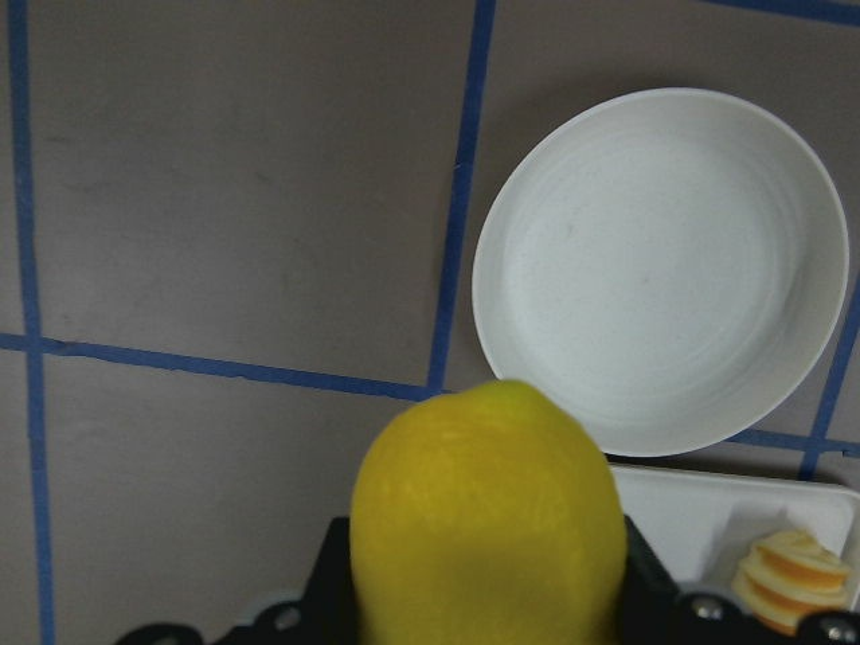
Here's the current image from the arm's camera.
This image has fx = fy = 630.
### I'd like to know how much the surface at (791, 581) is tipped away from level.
43°

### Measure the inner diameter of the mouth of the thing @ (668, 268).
191 mm

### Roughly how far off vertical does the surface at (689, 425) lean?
46°

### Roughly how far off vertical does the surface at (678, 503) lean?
89°

